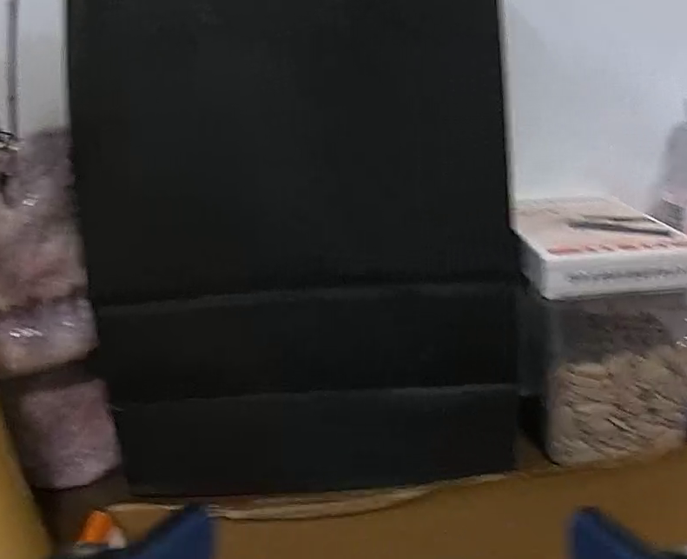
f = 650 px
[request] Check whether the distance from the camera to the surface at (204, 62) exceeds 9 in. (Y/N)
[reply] Y
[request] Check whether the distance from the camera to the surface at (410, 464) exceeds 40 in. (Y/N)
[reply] N
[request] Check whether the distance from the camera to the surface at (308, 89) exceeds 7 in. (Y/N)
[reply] Y
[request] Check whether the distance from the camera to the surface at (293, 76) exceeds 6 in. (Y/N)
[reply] Y
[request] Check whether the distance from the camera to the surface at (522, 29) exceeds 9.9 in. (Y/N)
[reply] Y
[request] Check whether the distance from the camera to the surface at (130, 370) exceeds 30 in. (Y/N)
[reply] N
